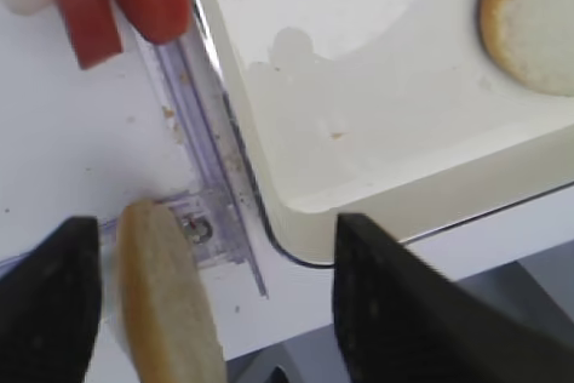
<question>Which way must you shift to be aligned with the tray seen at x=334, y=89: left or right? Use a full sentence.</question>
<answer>The tray seen at x=334, y=89 lies to the gripper's right.</answer>
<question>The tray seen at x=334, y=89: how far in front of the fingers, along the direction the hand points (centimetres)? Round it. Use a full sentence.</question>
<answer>The fingertips would draw level with the tray seen at x=334, y=89 after a forward move of 12 centimetres.</answer>
